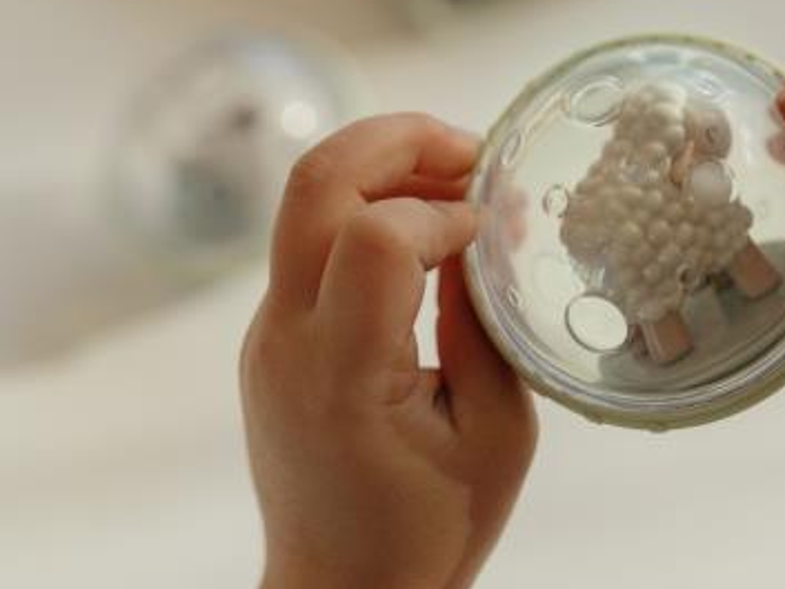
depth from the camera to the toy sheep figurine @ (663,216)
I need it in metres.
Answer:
Close to 0.411 metres.
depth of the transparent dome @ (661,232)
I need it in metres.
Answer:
Close to 0.410 metres.
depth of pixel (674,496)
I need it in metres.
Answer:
Close to 0.562 metres.
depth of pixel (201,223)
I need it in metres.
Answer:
Close to 0.579 metres.
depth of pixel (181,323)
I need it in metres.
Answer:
Close to 0.590 metres.
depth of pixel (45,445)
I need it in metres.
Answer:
Close to 0.583 metres.
